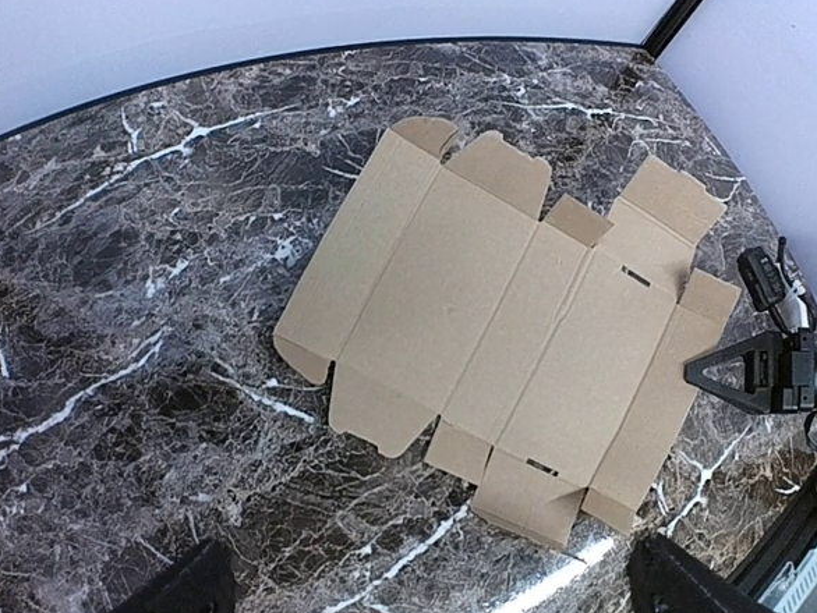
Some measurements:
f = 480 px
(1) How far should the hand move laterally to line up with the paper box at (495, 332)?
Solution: 4.6 cm to the right
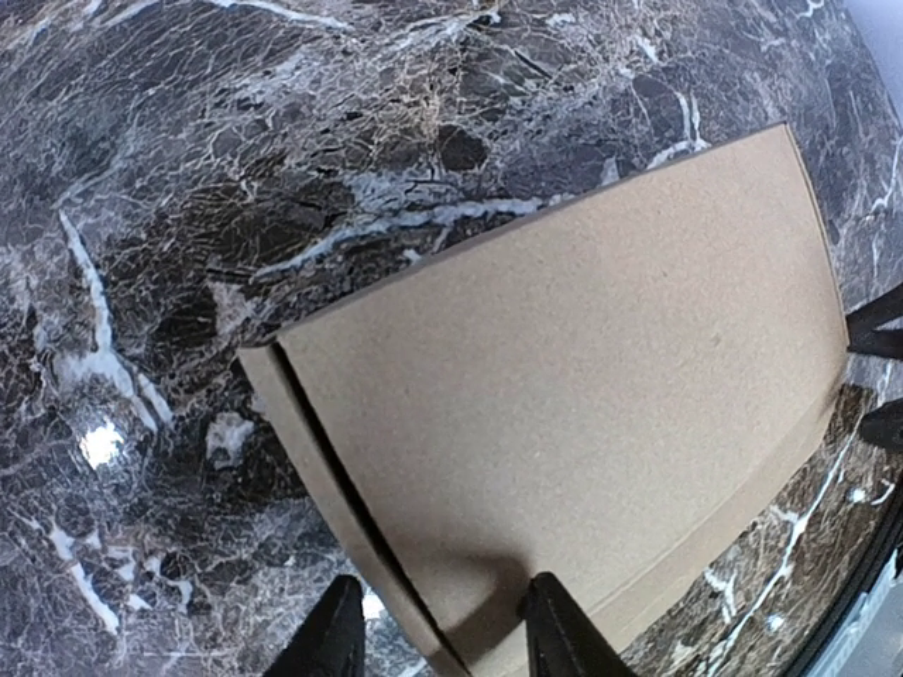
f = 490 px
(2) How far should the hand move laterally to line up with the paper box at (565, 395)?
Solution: 2.3 cm to the right
